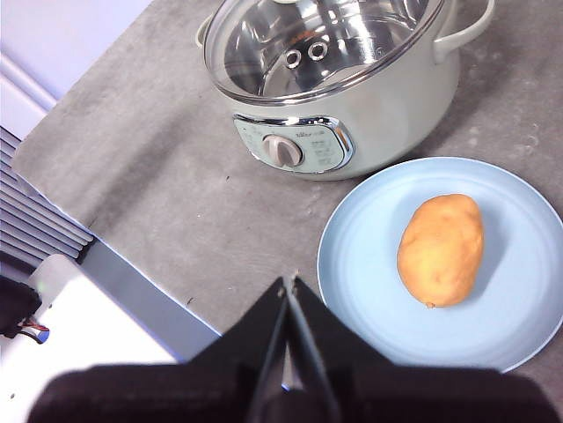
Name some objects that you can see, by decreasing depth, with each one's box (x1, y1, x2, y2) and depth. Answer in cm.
1. white electric cooking pot: [196, 0, 494, 180], 35.1 cm
2. blue plate: [318, 158, 563, 371], 31.1 cm
3. brown potato: [398, 194, 484, 308], 29.6 cm

